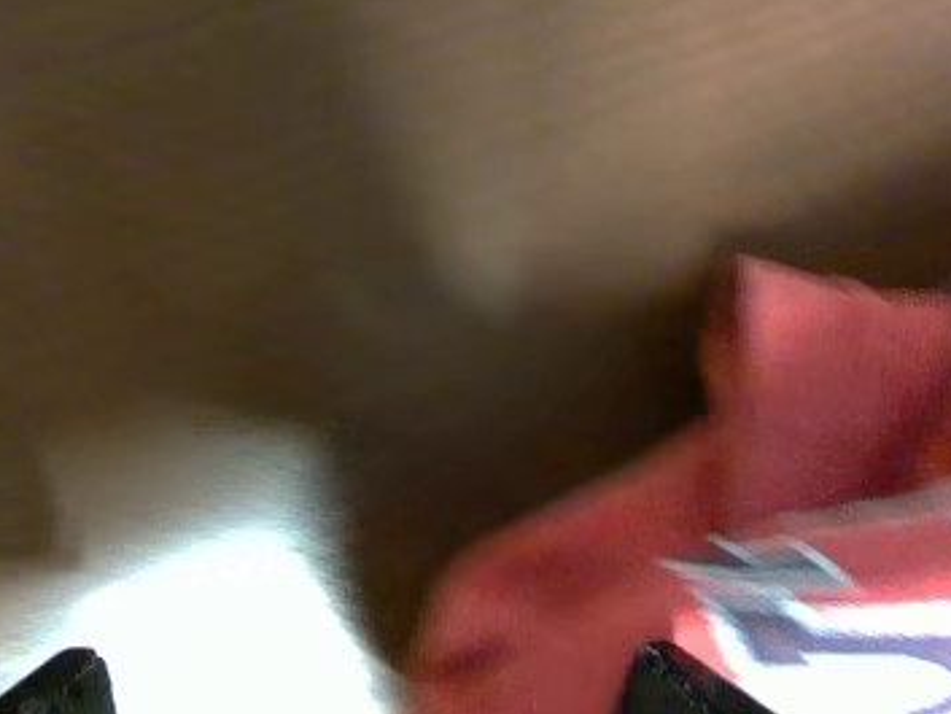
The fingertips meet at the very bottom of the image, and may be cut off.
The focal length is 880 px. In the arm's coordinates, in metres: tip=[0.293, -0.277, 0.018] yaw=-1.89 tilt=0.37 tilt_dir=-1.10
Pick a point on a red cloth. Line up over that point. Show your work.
Red cloth: at (882, 392)
Where the gripper would land: (310, 589)
Offset right in the image: about 0.076 m
Offset up in the image: about 0.028 m
Image right, in the arm's axes = (cos(yaw), sin(yaw)) = (cos(-1.89), sin(-1.89)) = (-0.314, -0.949)
Image up, in the arm's axes = (-sin(yaw), cos(yaw)) = (0.949, -0.314)
Move = offset right * image right + offset up * image up = 0.076 * (-0.314, -0.949) + 0.028 * (0.949, -0.314) = (0.003, -0.081) m
New position = tip + move = (0.293, -0.277) + (0.003, -0.081) = (0.296, -0.358) m
Distance to move = sqrt(0.003^2 + (-0.081)^2) = 0.081 m
Lined up to begin with (within 0.02 m)? 0.081 >= 0.02, so no
